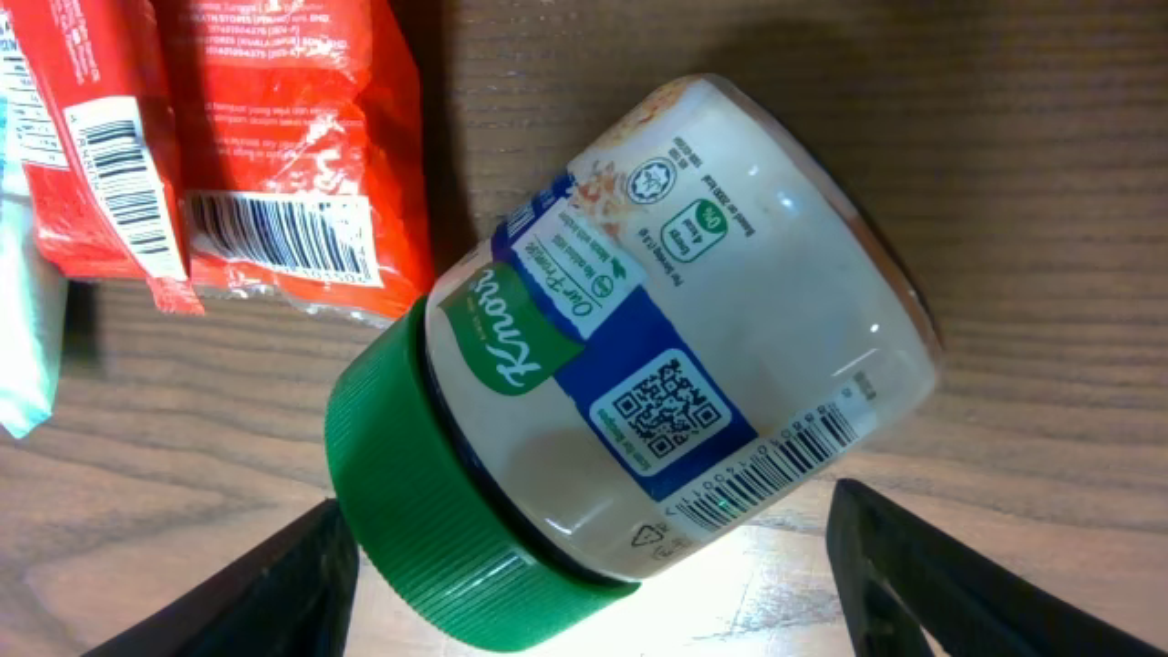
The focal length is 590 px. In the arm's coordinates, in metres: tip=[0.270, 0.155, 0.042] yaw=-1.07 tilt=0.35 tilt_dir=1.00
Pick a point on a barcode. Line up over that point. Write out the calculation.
Barcode: pixel (302, 236)
Where the gripper would land: (577, 543)
Offset right in the image ≈ -0.063 m
Offset up in the image ≈ 0.049 m
Image right, in the arm's axes = (cos(yaw), sin(yaw)) = (cos(-1.07), sin(-1.07)) = (0.480, -0.877)
Image up, in the arm's axes = (-sin(yaw), cos(yaw)) = (0.877, 0.480)
Move = offset right × image right + offset up × image up = -0.063 × (0.480, -0.877) + 0.049 × (0.877, 0.480) = (0.013, 0.079) m
New position = tip + move = (0.270, 0.155) + (0.013, 0.079) = (0.283, 0.234) m
Distance to move = √(0.013² + 0.079²) = 0.080 m
Already lined up (within 0.02 m)? 0.080 ≥ 0.02, so no
